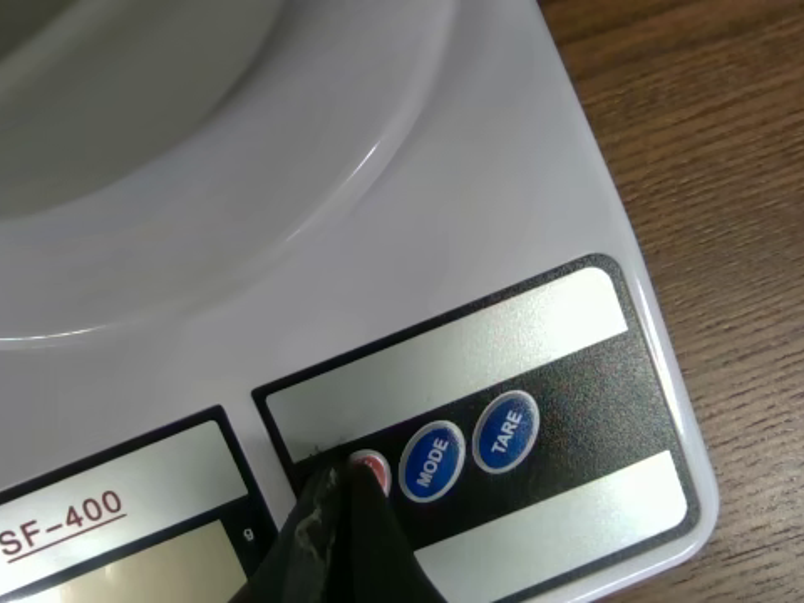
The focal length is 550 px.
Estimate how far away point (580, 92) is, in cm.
11.9
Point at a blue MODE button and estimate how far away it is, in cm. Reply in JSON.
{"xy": [432, 458], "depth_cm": 9.8}
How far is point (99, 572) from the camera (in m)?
0.10
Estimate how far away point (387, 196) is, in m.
0.10
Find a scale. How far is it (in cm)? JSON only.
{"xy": [337, 283], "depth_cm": 9.5}
